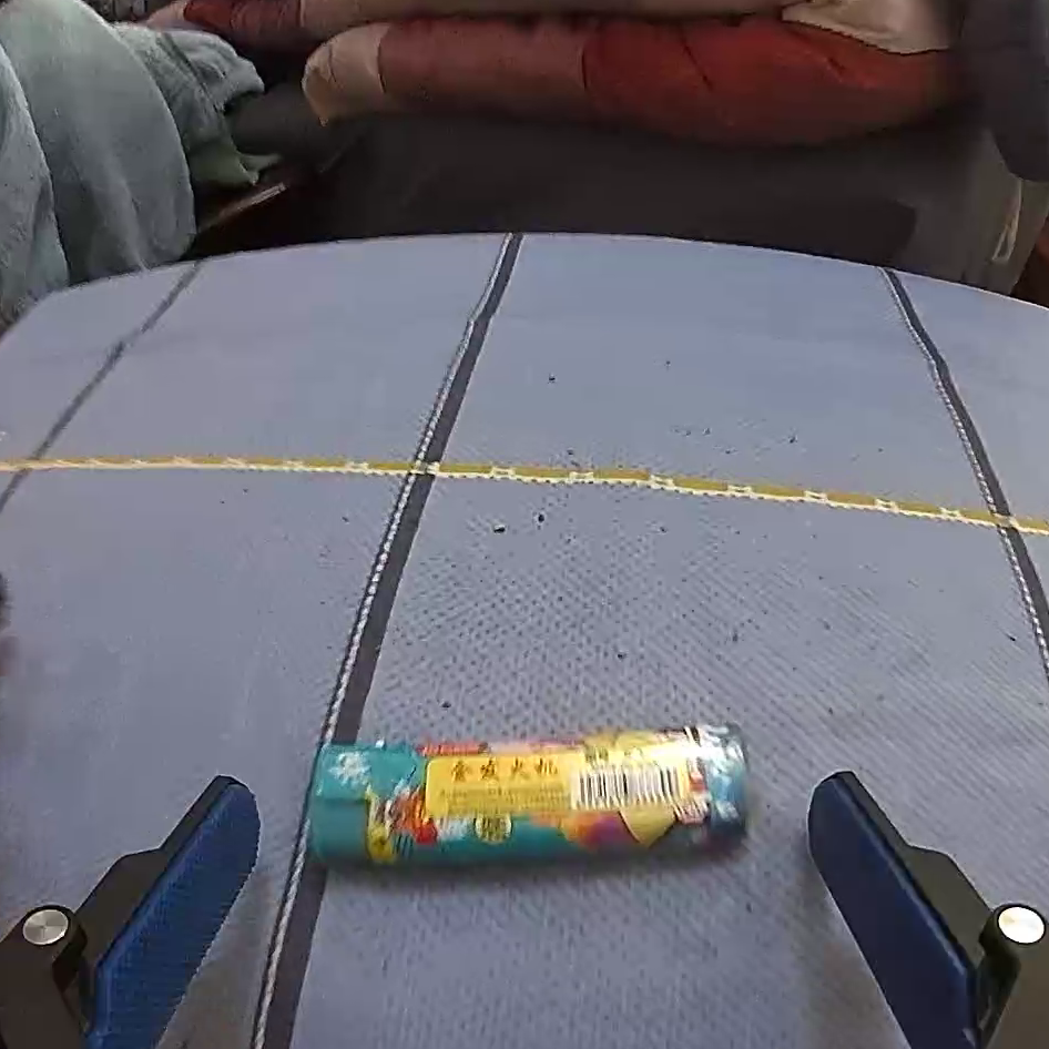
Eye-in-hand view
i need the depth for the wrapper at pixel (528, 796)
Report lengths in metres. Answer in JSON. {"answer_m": 0.113}
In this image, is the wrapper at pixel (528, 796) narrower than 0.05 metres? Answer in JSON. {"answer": true}
